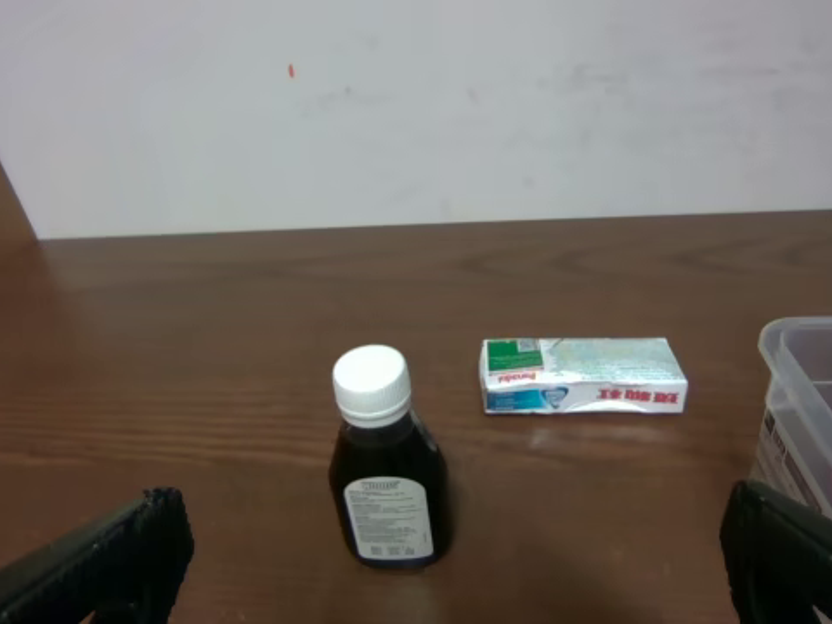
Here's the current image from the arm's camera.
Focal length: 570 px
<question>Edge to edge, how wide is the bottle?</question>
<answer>about 4.7 cm</answer>
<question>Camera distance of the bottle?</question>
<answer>about 23.1 cm</answer>
